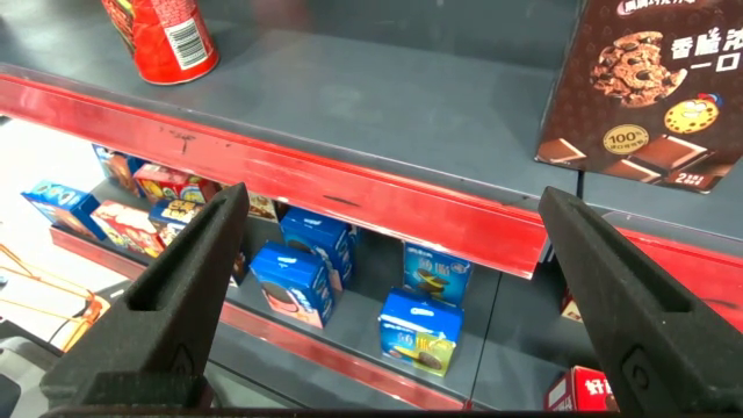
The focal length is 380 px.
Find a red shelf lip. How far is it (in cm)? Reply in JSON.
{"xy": [290, 340], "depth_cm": 61.7}
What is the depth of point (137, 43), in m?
0.293
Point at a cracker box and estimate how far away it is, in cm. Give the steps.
Location: (419, 321)
Edges: (379, 318), (456, 344)
Size in the image = sqrt((456 - 379)^2 + (344 - 318)^2) = 81 px
Actual size: about 9.6 cm
Distance = focal length * actual size / size in the image = 380 * 9.6 / 81 = 45.0 cm
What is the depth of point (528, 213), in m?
0.213
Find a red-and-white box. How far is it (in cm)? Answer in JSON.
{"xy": [578, 393], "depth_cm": 39.1}
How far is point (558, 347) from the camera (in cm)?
55.0
